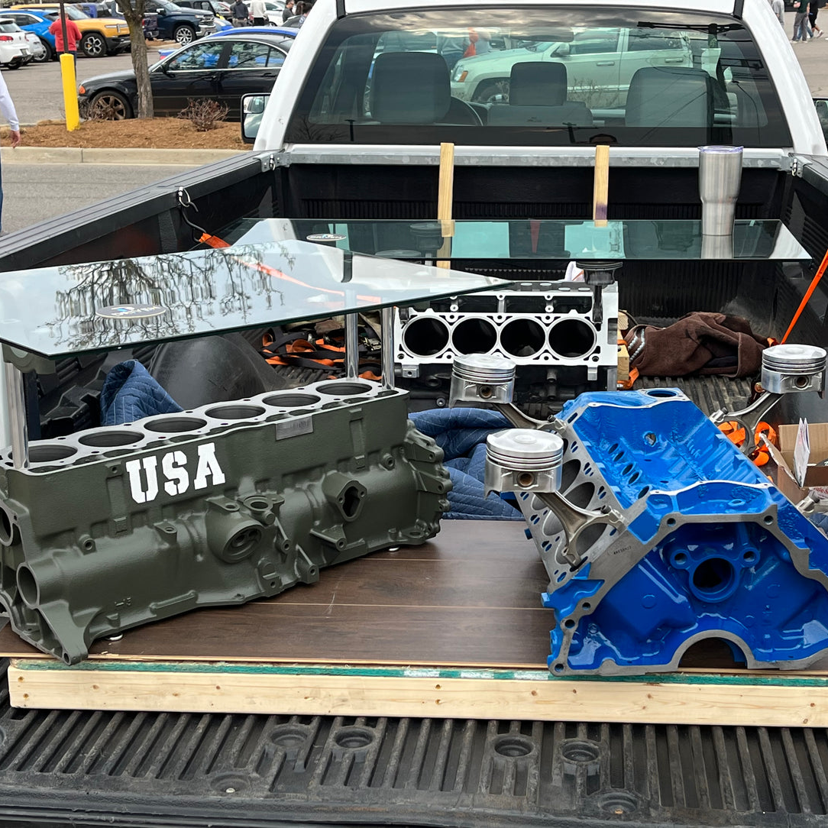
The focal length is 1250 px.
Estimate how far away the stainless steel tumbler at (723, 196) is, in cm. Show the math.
Edges: (720, 145), (718, 235)
Actual size: about 33.6 cm
Size in pixels = sqrt((720 - 718)^2 + (235 - 145)^2) = 90 px
Distance = focal length * actual size / size in pixels = 1250 * 33.6 / 90 = 466.7 cm
